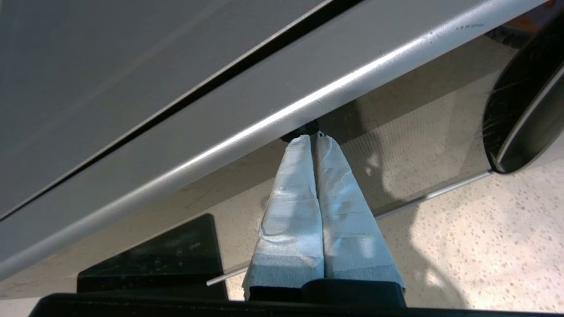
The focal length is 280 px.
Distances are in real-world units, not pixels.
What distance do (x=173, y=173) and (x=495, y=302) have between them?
1.089ft

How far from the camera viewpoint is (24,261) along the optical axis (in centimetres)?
13.9

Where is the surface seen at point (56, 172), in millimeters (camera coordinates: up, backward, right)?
(-7, -137, -112)

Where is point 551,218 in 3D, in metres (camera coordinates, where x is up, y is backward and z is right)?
(-0.059, -0.276, 0.265)

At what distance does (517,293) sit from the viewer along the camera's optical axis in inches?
10.63

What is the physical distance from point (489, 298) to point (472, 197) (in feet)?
0.34

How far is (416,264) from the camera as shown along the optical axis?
31.3cm

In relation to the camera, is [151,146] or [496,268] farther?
[496,268]

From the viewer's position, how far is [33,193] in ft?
0.47

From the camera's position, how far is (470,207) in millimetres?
308

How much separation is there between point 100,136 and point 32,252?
66mm

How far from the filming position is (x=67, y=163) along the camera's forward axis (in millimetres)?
135

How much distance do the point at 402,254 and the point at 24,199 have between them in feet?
1.10

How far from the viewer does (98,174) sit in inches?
4.86

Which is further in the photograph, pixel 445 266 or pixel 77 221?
pixel 445 266

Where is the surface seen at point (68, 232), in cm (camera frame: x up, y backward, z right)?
(-3.3, -12.6, -9.7)

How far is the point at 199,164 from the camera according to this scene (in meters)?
0.11

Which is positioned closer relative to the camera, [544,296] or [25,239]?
[25,239]

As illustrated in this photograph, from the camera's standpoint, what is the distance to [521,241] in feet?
0.92

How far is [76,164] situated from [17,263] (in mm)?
62

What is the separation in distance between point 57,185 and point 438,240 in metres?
0.34
